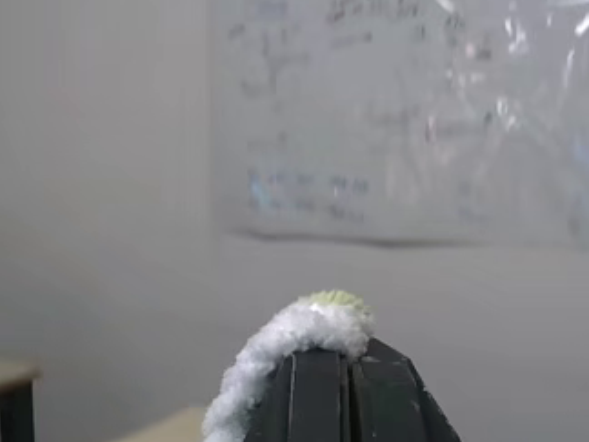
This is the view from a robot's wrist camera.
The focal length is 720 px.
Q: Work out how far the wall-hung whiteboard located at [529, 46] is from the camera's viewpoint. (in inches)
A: 46.3 inches
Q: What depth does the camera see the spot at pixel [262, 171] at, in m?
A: 1.408 meters
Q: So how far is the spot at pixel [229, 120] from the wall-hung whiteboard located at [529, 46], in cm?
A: 56.6 centimeters
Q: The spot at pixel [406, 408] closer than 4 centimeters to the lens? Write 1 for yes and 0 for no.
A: 0
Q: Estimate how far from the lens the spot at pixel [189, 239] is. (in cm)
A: 150.7 centimeters
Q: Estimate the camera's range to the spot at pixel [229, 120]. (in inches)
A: 56.5 inches
